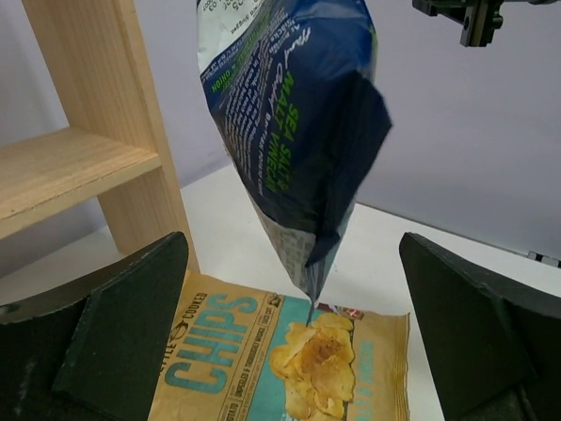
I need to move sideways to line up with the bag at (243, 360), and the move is 51 millimeters left.
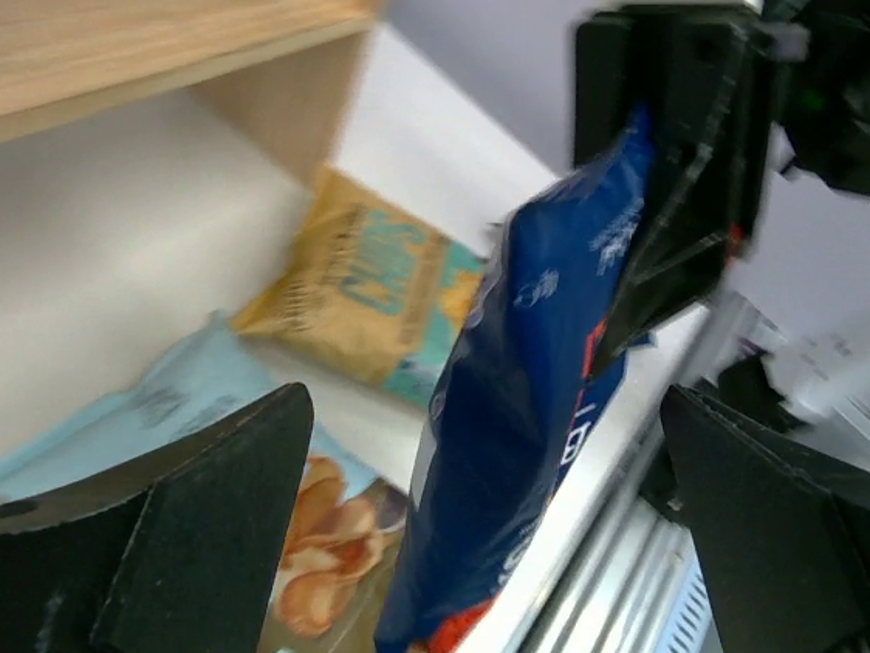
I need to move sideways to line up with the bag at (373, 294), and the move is 102 millimeters left.
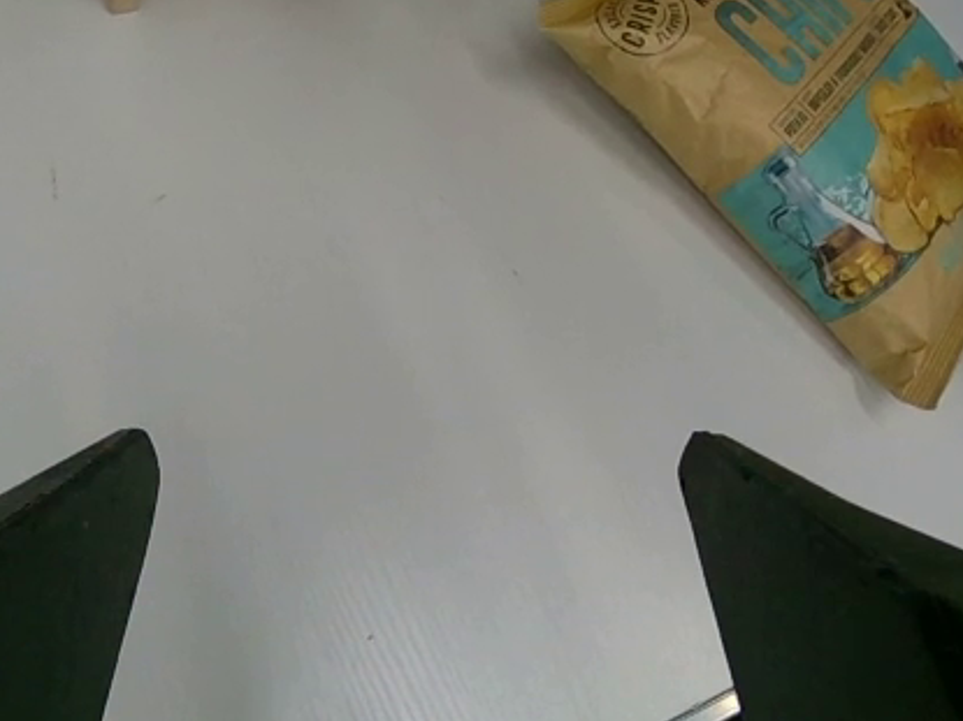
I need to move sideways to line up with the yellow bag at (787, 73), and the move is 171 millimeters right.
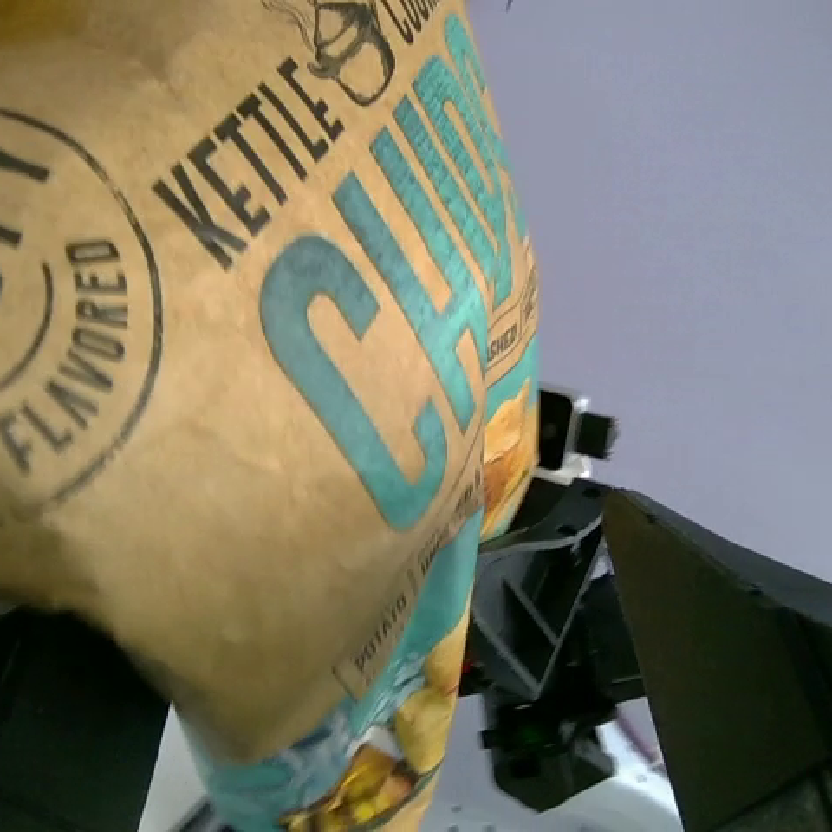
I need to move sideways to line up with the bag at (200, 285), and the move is 23 millimeters left.
